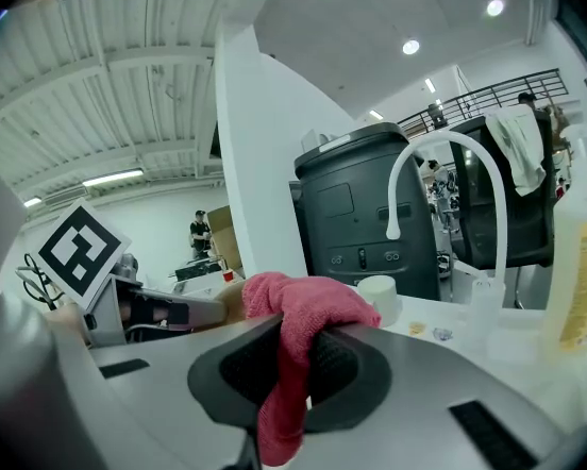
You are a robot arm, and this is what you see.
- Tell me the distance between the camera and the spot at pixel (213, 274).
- The spot at pixel (213, 274) sits 1.20 metres from the camera.
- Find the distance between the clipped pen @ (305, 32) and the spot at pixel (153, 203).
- I don't see the clipped pen anywhere in the frame.
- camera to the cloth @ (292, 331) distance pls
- The cloth @ (292, 331) has a depth from the camera of 0.08 metres.
